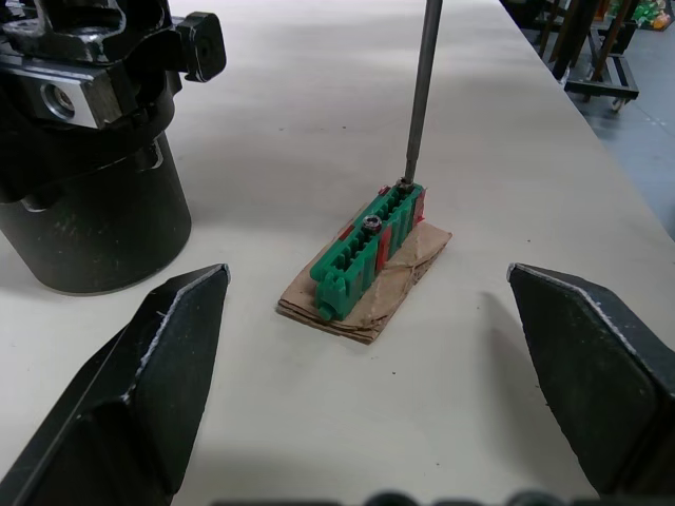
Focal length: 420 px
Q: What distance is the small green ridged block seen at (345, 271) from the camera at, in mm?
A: 101 millimeters or so.
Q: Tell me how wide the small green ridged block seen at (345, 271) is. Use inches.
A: 0.5 inches wide.
